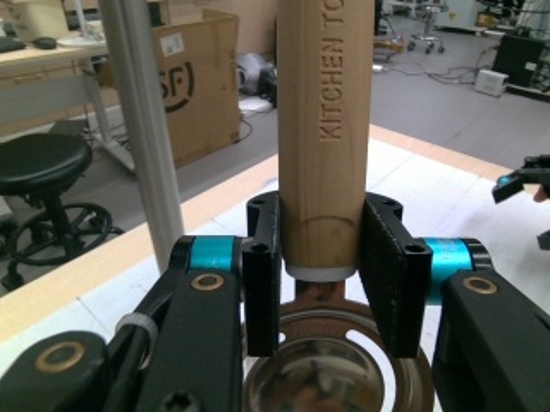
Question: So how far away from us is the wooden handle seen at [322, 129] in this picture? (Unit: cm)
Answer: about 9 cm

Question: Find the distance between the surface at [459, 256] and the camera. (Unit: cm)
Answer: about 8 cm

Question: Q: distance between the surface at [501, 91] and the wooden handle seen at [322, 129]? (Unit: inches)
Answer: about 139 in

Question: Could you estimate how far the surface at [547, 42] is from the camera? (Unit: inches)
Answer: about 110 in

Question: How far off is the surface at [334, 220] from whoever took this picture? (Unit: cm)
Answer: about 9 cm

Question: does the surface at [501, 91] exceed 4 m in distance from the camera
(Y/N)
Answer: N

